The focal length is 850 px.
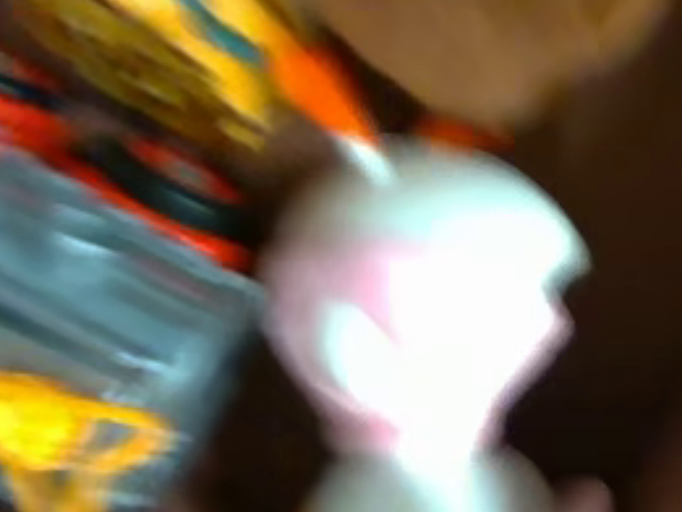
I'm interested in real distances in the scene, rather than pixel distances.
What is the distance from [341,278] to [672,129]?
8.6 cm

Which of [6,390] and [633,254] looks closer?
[6,390]

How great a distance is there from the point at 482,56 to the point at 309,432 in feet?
0.347

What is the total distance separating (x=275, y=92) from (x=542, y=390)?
9.2 cm

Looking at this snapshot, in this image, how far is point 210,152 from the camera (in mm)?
171

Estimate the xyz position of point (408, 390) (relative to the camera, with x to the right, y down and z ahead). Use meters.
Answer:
(0.012, 0.025, 0.155)

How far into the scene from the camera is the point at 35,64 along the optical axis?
0.189 meters

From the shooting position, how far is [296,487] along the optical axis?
0.209 meters

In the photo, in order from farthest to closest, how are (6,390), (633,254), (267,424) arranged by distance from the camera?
(267,424), (633,254), (6,390)

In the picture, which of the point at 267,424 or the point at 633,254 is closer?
the point at 633,254

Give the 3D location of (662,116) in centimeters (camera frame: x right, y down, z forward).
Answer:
(7.1, -3.2, 18.2)

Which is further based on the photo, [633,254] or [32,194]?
[633,254]

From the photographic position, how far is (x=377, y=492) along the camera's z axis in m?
0.163

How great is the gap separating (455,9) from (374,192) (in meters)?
0.040

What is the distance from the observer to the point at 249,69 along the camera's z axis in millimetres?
154

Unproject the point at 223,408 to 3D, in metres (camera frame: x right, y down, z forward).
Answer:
(-0.027, 0.037, 0.210)

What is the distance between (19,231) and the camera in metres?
0.143

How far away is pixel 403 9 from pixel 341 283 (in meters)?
0.047

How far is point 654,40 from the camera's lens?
0.180 metres

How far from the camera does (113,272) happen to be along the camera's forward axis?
14.3cm

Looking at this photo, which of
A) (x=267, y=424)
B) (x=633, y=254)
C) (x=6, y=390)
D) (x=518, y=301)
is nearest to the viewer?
(x=6, y=390)

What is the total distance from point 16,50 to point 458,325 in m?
0.115

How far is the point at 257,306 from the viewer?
0.508 feet
